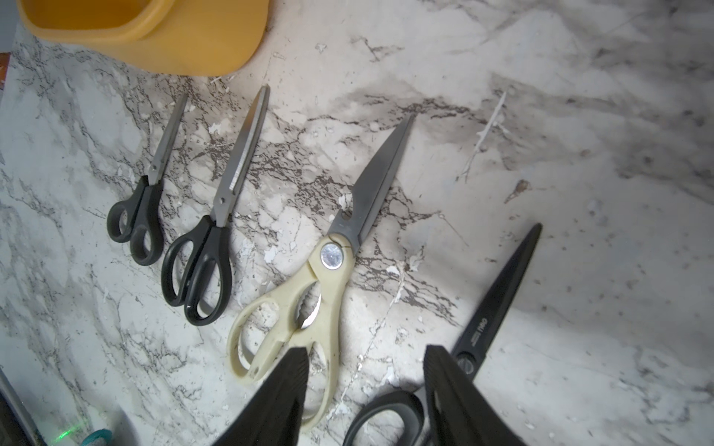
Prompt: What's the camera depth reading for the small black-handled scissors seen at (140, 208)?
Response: Approx. 20.3 cm.

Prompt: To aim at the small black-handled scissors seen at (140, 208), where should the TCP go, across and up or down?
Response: Left by 17.8 cm, up by 0.6 cm.

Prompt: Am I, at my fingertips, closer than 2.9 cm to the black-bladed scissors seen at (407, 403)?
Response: Nope.

